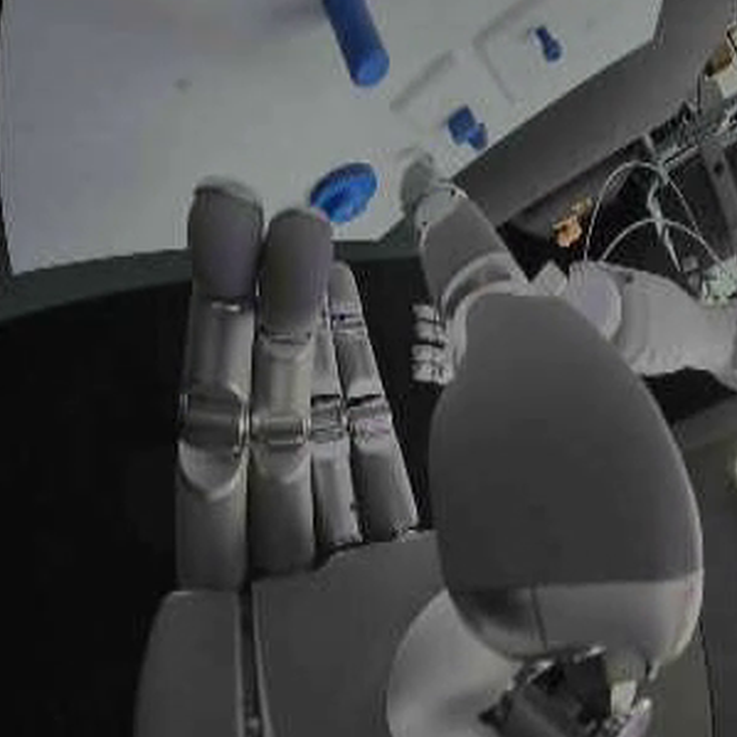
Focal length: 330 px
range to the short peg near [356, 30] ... 4 in.
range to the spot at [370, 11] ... 5 in.
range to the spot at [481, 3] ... 5 in.
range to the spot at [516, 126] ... 12 in.
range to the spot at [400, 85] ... 7 in.
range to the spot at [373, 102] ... 7 in.
